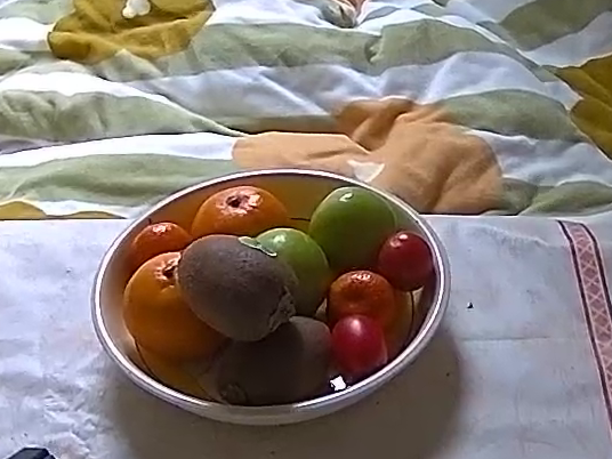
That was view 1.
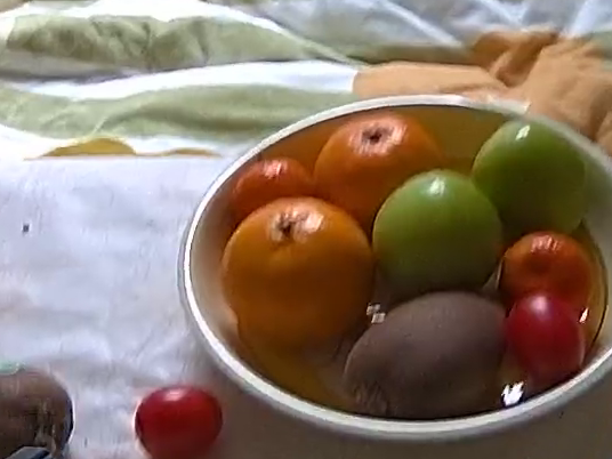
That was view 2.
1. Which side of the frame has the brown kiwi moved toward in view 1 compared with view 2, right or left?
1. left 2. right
1
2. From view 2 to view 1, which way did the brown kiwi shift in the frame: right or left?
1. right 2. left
2
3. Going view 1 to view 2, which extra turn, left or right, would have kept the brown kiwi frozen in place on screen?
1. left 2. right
2
